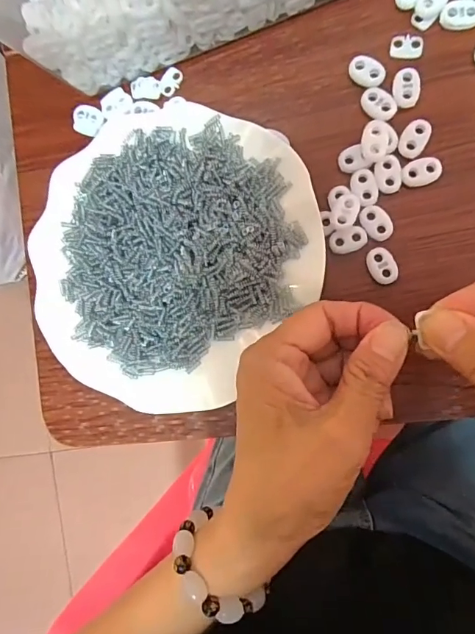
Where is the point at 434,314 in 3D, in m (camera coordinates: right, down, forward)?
(0.085, -0.001, 0.194)

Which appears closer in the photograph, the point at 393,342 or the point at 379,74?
the point at 393,342

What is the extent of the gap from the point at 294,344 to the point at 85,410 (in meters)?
0.181

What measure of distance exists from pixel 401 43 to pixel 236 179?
13.1 centimetres

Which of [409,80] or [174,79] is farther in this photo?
[174,79]

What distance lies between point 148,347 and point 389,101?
8.30 inches

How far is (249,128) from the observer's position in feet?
0.902

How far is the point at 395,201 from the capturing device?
0.275 meters

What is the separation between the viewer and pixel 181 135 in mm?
282

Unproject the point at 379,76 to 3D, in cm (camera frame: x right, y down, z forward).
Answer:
(8.6, -14.6, 27.5)

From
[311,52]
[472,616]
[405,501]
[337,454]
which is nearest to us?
[337,454]

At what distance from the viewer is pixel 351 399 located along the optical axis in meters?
0.190

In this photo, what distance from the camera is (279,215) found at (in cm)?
27.2

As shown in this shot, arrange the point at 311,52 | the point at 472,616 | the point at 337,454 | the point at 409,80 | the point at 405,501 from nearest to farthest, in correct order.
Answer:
the point at 337,454 < the point at 409,80 < the point at 311,52 < the point at 472,616 < the point at 405,501

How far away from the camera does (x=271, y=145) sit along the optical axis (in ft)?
0.892

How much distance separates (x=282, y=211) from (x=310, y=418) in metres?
0.132

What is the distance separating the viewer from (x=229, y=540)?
19.6cm

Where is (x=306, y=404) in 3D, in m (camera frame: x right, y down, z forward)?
(0.031, 0.039, 0.201)

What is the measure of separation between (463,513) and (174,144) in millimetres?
371

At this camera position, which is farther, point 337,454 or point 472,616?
point 472,616

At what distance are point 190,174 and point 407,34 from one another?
0.514 feet

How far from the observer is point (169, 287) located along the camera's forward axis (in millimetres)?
288

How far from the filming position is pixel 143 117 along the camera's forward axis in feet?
0.981
